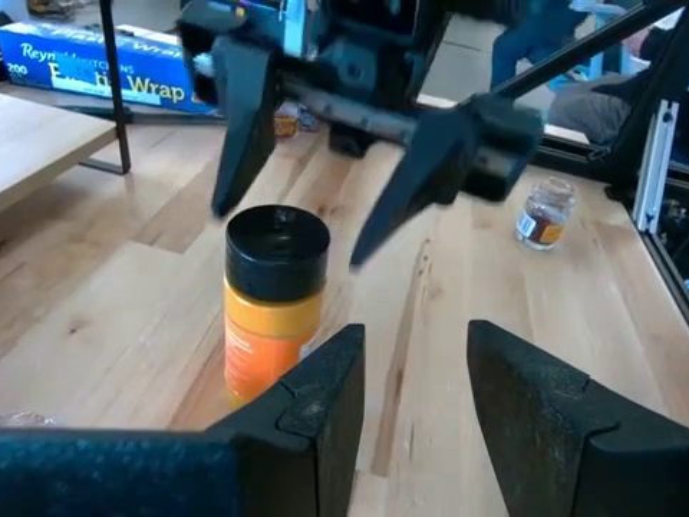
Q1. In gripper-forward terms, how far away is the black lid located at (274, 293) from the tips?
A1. Looks like 76 millimeters.

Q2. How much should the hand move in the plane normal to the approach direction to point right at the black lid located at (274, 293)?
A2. Move 49 millimeters to the left and 21 millimeters down.

